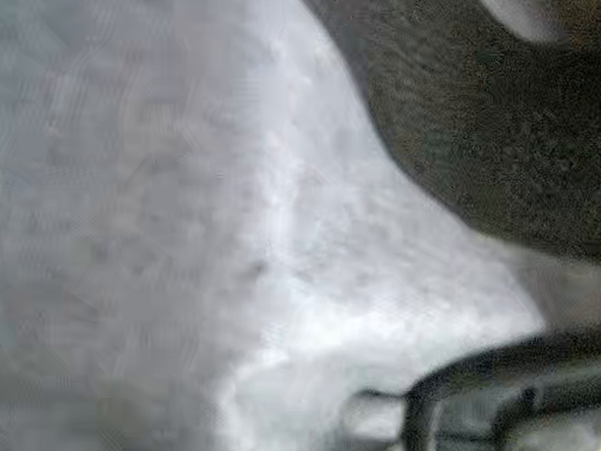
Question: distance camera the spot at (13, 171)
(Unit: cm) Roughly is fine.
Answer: 6 cm.

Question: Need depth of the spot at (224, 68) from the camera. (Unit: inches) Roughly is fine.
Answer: 2 in.

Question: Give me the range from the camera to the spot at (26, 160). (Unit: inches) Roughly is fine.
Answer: 2 in.

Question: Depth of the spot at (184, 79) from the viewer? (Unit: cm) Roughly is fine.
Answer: 6 cm.

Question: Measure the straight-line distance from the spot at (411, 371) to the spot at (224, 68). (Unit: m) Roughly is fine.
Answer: 0.05 m.

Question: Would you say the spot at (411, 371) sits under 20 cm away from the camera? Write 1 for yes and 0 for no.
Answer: 1

